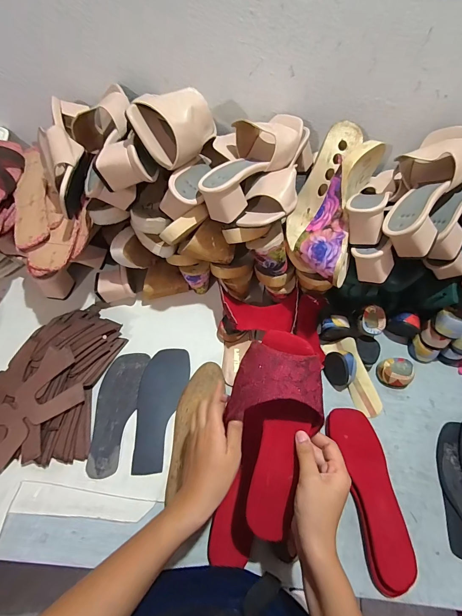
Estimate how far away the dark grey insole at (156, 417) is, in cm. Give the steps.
Edge pixels: (174, 349), (137, 475)
True span ≈ 22.7 cm
Span in the image = √((174 − 137)² + (475 − 349)²) = 131 px
Focal length ≈ 310 px
Distance from the camera = focal length × true span ÷ span in the image = 310 × 22.7 ÷ 131 = 53.7 cm
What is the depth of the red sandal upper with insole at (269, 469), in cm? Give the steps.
Edge pixels: (308, 342), (247, 525)
True span ≈ 22.6 cm
Span in the image = √((308 − 247)² + (525 − 342)²) = 193 px
Distance from the camera = focal length × true span ÷ span in the image = 310 × 22.6 ÷ 193 = 36.3 cm
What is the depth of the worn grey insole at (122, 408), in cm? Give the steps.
Edge pixels: (131, 353), (96, 479)
True span ≈ 22.1 cm
Span in the image = √((131 − 96)² + (479 − 353)²) = 131 px
Distance from the camera = focal length × true span ÷ span in the image = 310 × 22.1 ÷ 131 = 52.3 cm
